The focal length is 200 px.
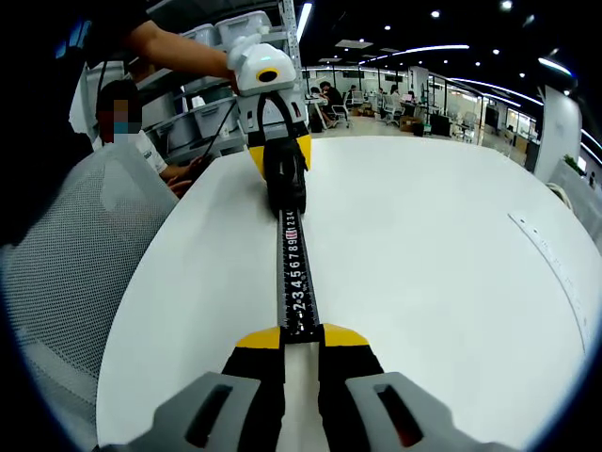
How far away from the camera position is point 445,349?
0.099 metres

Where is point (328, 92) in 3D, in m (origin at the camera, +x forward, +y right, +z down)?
(3.618, 0.541, -3.106)

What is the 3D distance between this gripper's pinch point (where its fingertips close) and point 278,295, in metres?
0.034

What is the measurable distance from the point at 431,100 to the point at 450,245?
5.567 m

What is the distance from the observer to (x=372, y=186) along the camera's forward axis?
28.2 centimetres

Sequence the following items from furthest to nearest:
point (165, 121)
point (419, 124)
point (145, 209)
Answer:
point (419, 124)
point (165, 121)
point (145, 209)

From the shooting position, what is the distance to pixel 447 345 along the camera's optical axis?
3.97 inches

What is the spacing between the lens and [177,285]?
0.561ft

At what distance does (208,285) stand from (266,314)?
0.069 metres

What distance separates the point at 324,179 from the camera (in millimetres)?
315

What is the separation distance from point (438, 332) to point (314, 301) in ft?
0.330

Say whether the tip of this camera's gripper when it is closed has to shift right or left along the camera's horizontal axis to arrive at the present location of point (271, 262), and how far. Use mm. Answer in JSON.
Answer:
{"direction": "left", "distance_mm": 36}

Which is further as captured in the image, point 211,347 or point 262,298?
point 262,298

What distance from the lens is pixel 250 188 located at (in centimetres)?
32.0

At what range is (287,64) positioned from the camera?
17.6 cm

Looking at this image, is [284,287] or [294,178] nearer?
[284,287]

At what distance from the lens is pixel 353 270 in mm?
170

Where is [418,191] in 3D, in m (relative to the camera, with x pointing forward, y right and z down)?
(0.265, 0.174, -0.062)

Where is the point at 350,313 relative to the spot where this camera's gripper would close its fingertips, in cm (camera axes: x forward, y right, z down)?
(1.3, 3.1, -0.1)

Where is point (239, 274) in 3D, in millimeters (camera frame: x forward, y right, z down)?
(179, -62, 40)

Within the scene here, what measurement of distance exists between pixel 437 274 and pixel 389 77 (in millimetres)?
6618

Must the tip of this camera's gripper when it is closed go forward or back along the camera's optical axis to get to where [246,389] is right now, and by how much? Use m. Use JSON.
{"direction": "back", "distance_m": 0.076}

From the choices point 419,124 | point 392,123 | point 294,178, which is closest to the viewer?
point 294,178

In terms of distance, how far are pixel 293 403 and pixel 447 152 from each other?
63.4 cm

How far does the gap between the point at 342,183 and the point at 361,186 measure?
0.030m

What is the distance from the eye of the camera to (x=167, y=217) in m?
0.286

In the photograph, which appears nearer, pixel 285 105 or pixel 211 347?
pixel 211 347
